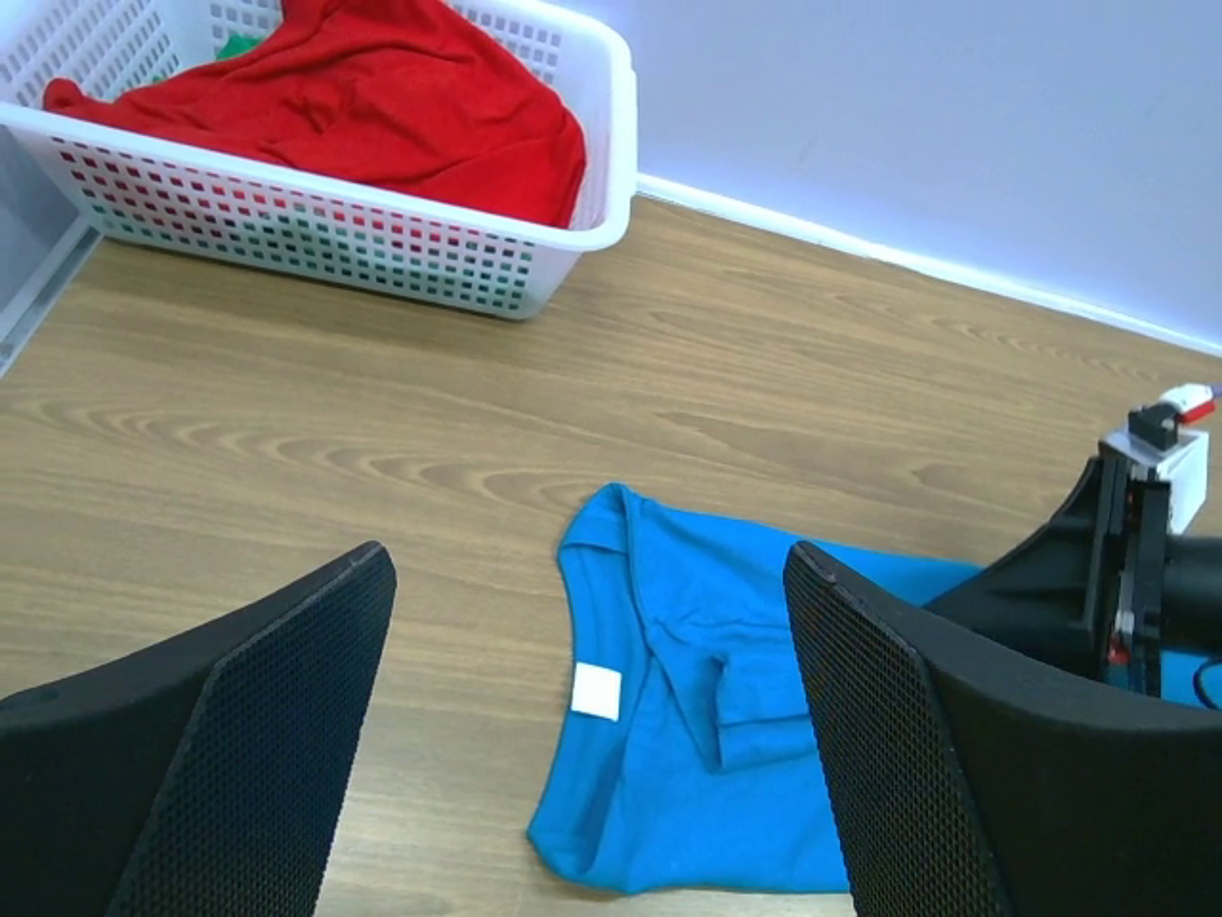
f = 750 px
Question: Tell me how wide the white label at (596, 686) is. Give it in inches. Just the number.
Answer: 0.9

Question: Depth-wise, which is further back, the white label at (596, 686) or the cloth at (388, 94)?
Answer: cloth

